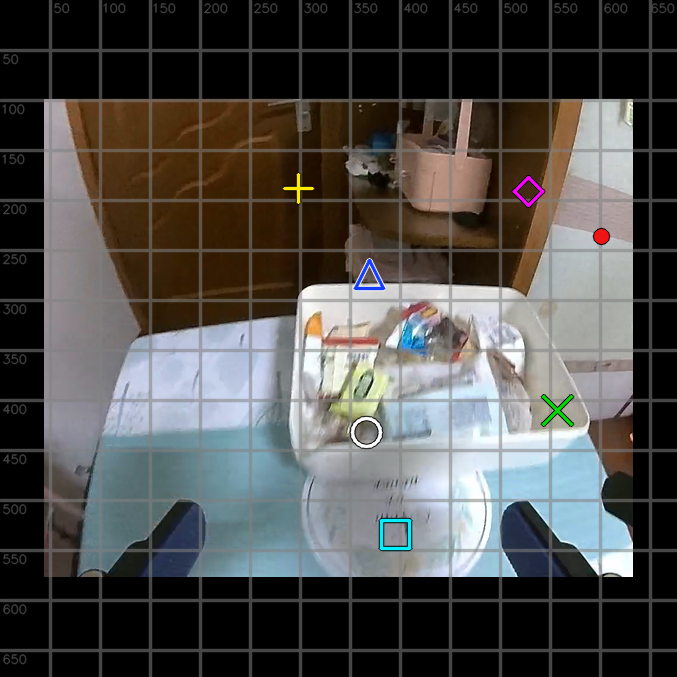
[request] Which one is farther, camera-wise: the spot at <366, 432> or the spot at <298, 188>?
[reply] The spot at <298, 188>
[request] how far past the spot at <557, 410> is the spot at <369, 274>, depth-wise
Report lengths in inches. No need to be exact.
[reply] Approx. 23 inches
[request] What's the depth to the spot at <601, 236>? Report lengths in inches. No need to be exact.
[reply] Approx. 26 inches
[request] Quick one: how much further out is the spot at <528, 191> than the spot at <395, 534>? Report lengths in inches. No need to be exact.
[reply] Approx. 10 inches
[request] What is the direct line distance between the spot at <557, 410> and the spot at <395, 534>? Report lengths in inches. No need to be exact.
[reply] Approx. 10 inches
